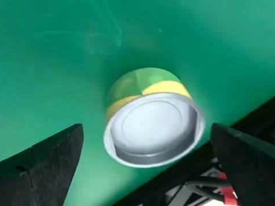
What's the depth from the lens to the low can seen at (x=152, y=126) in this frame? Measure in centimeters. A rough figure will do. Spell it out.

Twelve centimetres

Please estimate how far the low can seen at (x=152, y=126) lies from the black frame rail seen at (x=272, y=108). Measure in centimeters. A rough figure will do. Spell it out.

Eleven centimetres

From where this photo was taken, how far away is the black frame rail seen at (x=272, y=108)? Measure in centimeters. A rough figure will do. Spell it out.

Sixteen centimetres

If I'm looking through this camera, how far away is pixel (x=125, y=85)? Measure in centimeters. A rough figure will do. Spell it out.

Twelve centimetres

